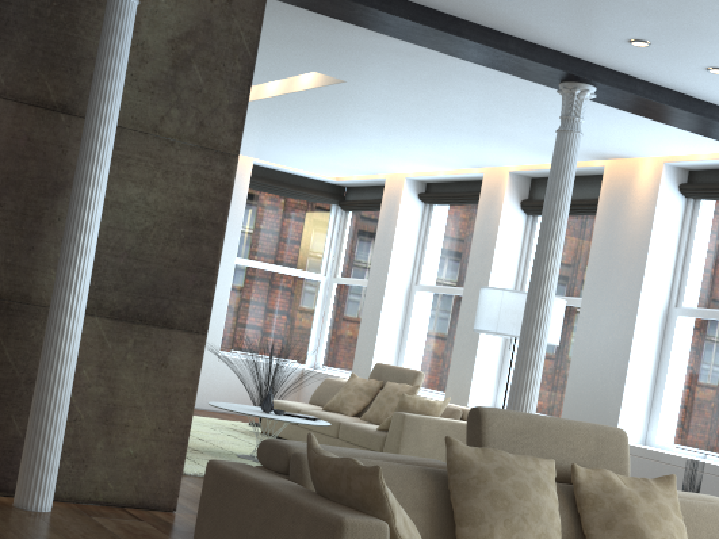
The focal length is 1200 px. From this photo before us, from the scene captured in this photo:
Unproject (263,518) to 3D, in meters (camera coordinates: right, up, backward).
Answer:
(-0.32, -0.82, -3.91)

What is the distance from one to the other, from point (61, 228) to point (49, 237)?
0.08 meters

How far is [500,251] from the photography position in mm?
11865

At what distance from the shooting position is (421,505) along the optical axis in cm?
436

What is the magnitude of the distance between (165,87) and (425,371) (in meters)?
7.13

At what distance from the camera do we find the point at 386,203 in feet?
44.9

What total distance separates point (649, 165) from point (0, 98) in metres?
6.01

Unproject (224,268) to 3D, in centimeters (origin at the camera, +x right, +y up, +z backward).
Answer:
(-159, 1, -1404)

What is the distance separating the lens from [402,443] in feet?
32.9

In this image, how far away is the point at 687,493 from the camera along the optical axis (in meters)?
5.41

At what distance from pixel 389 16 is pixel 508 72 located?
1120 mm

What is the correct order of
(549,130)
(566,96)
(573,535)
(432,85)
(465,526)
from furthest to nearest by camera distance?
(549,130) → (432,85) → (566,96) → (573,535) → (465,526)

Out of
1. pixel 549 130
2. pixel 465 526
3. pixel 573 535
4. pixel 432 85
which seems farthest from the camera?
pixel 549 130

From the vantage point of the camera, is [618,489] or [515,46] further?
[515,46]

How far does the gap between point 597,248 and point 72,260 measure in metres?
5.86

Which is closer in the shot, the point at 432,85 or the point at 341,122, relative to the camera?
the point at 432,85

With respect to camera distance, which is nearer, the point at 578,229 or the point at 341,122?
the point at 341,122

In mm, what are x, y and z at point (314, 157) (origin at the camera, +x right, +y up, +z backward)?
(-490, 1211, -13107)

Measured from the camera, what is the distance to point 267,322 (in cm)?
1472

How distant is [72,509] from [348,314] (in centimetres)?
870

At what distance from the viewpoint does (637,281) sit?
1012 cm

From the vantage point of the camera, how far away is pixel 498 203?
11.9 metres

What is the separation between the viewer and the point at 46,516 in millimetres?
5738
